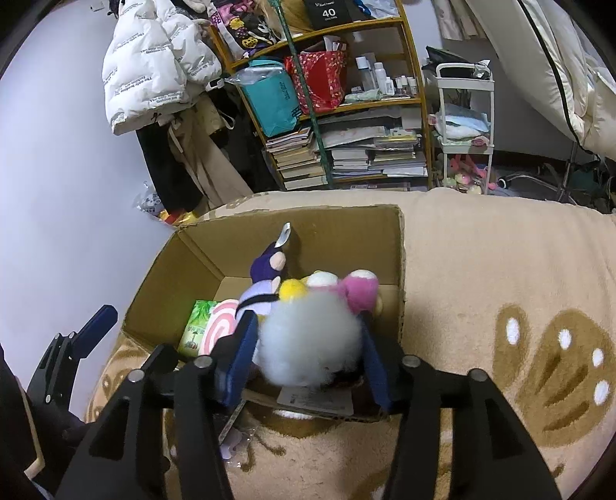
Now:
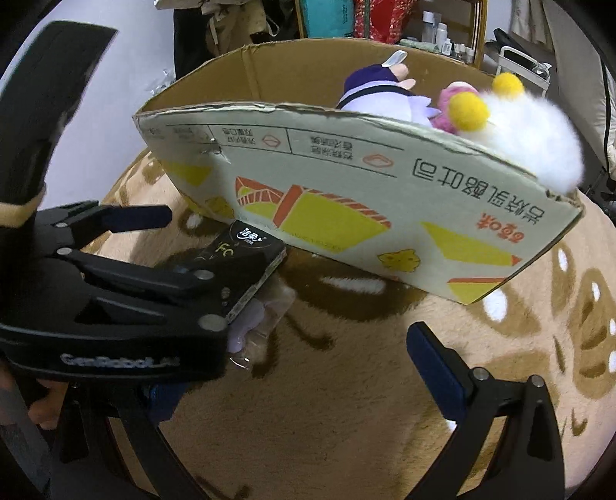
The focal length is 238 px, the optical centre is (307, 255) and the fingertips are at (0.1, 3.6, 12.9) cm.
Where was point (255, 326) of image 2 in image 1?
[237, 444]
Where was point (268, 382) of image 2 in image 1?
[251, 474]
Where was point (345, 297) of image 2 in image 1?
[289, 422]
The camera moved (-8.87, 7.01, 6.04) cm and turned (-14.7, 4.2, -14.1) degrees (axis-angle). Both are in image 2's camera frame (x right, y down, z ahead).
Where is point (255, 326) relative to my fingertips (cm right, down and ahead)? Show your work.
Same point in image 1: (237, 444)
Lens distortion: too large to triangulate
Estimated depth ≈ 15.2 cm
Right of the camera ≈ -3.5 cm
Down from the camera ≈ 4.8 cm
Offset = (right, down, depth) - fingertips = (-3.5, 4.8, 15.2) - (0.1, 3.6, 12.9) = (-3.6, 1.2, 2.3) cm
Would the fingertips close on that exact spot? no
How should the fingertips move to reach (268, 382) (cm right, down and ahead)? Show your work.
Same point in image 1: (251, 474)
Lens distortion: too large to triangulate
Estimated depth ≈ 13.3 cm
Right of the camera ≈ -2.4 cm
Down from the camera ≈ 8.0 cm
Offset = (right, down, depth) - fingertips = (-2.4, 8.0, 13.3) - (0.1, 3.6, 12.9) = (-2.5, 4.4, 0.4) cm
Would the fingertips close on that exact spot? no
